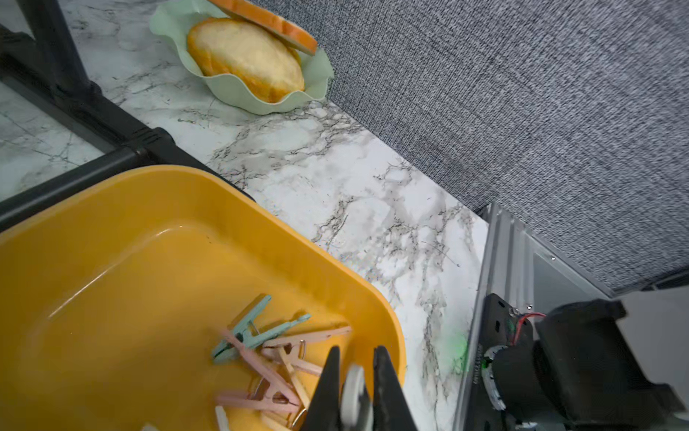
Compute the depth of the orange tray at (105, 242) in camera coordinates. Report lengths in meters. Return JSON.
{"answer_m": 0.182}
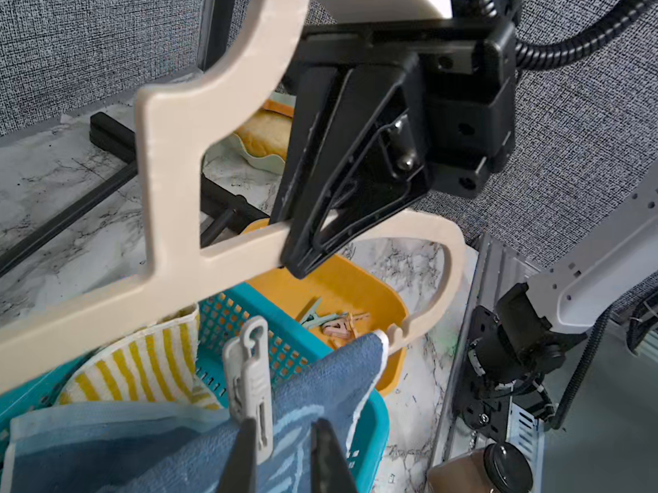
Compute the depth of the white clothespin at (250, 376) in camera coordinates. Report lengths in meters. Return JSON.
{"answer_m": 0.156}
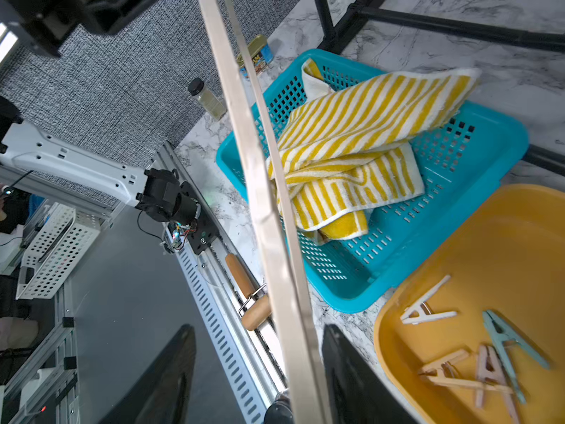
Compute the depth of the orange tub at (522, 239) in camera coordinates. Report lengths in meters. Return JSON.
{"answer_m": 0.310}
